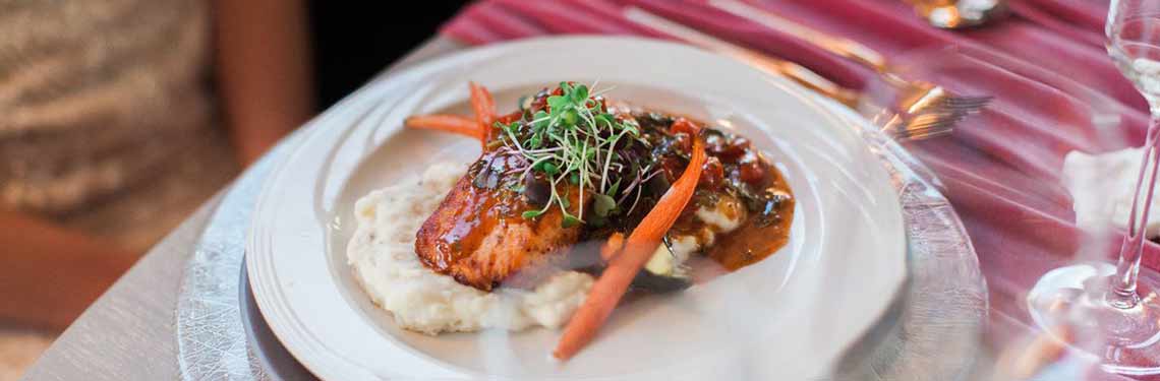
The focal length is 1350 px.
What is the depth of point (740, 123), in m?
0.698
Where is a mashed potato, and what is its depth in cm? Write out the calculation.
Location: (432, 289)
Opposite edges: (358, 226), (558, 325)
Size in pixels = sqrt((558 - 358)^2 + (325 - 226)^2) = 223 px
Actual size: about 9.7 cm
Depth = focal length * actual size / size in pixels = 1350 * 9.7 / 223 = 58.7 cm
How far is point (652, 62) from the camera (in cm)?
75.3
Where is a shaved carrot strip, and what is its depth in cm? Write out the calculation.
Location: (631, 257)
Opposite edges: (562, 359), (703, 143)
Size in pixels = sqrt((703 - 562)^2 + (359 - 143)^2) = 258 px
Actual size: about 11.2 cm
Depth = focal length * actual size / size in pixels = 1350 * 11.2 / 258 = 58.6 cm
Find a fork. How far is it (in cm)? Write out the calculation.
Location: (891, 121)
Opposite edges: (623, 13), (953, 124)
Size in pixels = sqrt((953 - 623)^2 + (124 - 13)^2) = 348 px
Actual size: about 16.2 cm
Depth = focal length * actual size / size in pixels = 1350 * 16.2 / 348 = 62.8 cm
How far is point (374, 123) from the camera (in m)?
0.712
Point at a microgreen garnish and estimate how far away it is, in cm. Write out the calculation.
Location: (578, 151)
Opposite edges: (520, 102), (638, 199)
Size in pixels = sqrt((638 - 520)^2 + (199 - 102)^2) = 153 px
Actual size: about 7.0 cm
Depth = focal length * actual size / size in pixels = 1350 * 7.0 / 153 = 61.8 cm
